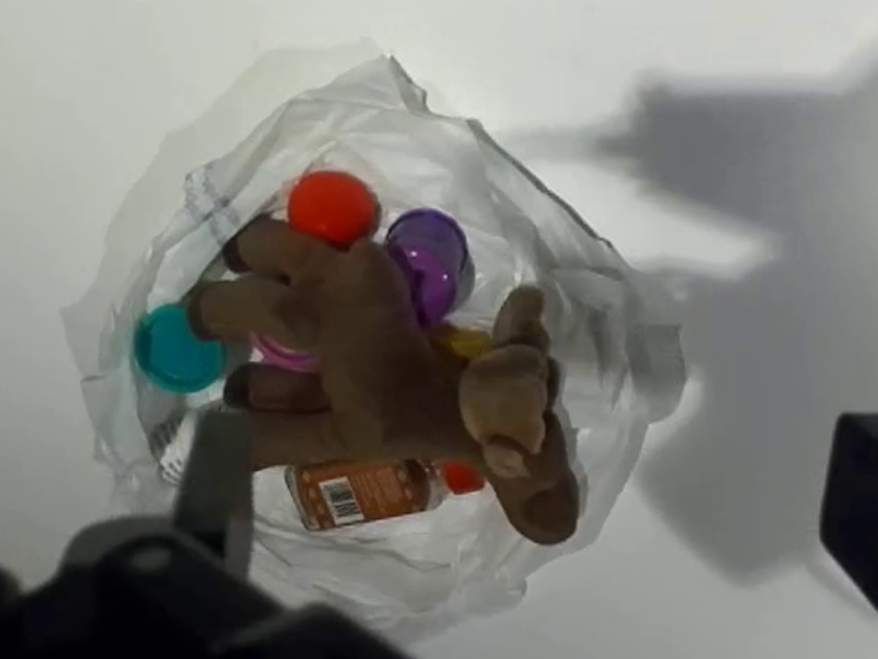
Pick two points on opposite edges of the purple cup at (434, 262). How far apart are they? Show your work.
Actual size: about 5.5 cm
Endpoints: (412, 210), (453, 307)
Size in the image = sqrt((453 - 412)^2 + (307 - 210)^2) = 105 px
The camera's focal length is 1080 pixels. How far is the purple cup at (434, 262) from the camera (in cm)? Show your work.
Distance from the camera = focal length * actual size / size in the image = 1080 * 5.5 / 105 = 56.6 cm
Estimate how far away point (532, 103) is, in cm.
54.9
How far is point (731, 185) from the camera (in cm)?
54.3
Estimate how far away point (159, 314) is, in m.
0.59
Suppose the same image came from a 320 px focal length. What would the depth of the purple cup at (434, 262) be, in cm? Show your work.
Distance from the camera = focal length * actual size / size in the image = 320 * 5.5 / 105 = 16.8 cm
